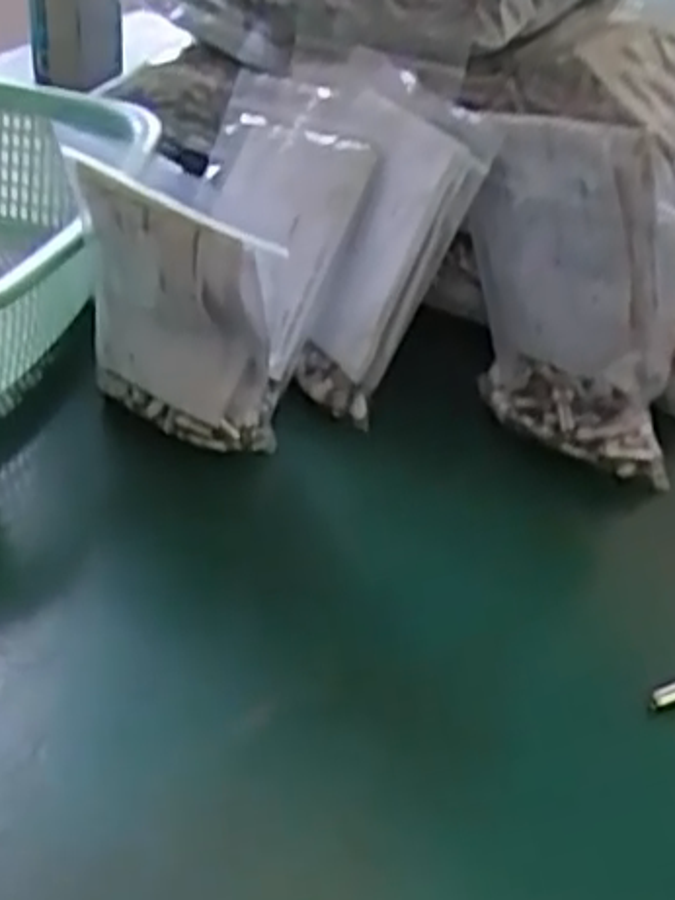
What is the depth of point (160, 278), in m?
0.429
